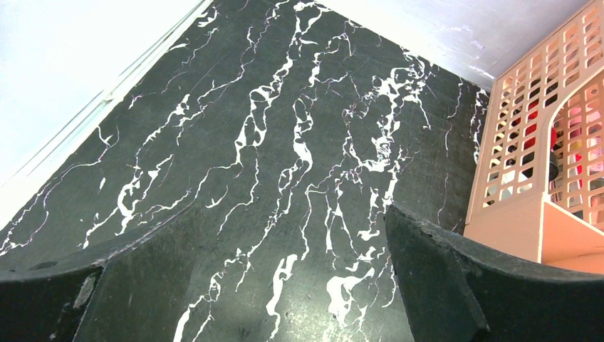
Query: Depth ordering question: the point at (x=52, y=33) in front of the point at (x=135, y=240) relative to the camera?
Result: no
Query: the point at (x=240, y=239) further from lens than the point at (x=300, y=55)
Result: no
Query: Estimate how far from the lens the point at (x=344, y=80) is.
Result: about 37.1 centimeters
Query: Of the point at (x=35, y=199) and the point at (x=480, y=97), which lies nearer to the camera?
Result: the point at (x=35, y=199)
